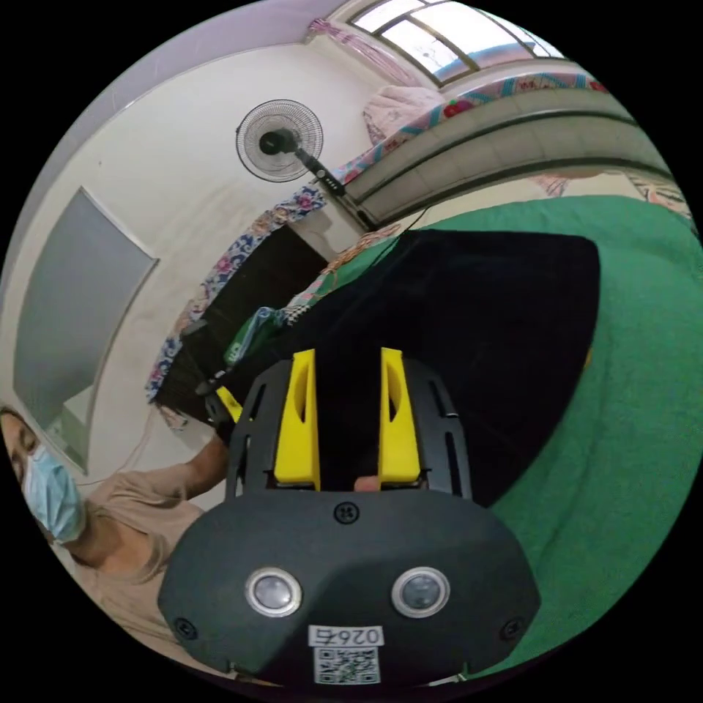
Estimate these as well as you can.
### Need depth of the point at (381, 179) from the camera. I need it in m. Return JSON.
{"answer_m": 1.227}

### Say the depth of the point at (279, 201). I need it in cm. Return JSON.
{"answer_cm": 142.1}

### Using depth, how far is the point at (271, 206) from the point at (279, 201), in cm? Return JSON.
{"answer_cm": 8.3}

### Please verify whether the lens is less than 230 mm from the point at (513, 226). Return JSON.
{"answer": false}

